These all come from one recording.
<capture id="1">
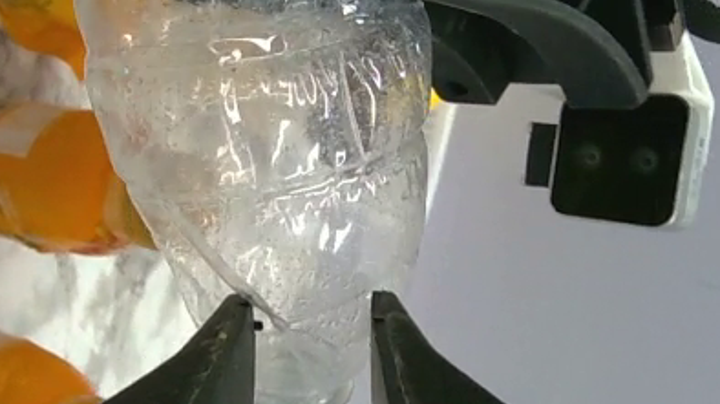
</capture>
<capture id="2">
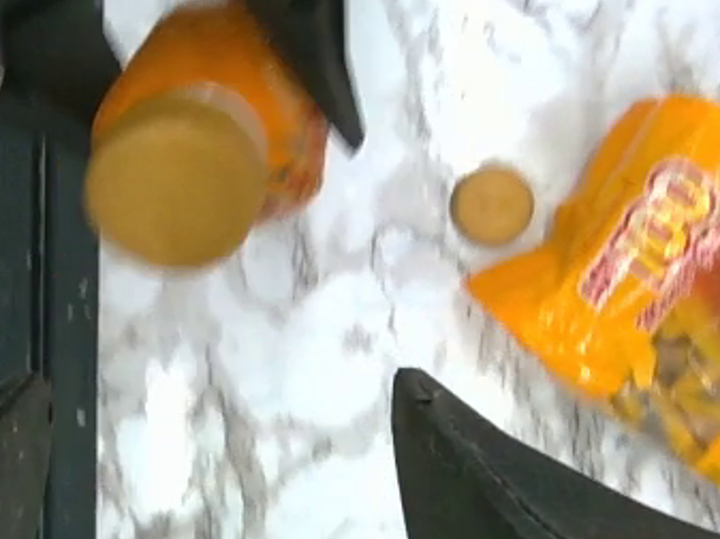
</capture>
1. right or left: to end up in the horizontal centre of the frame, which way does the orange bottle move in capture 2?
right
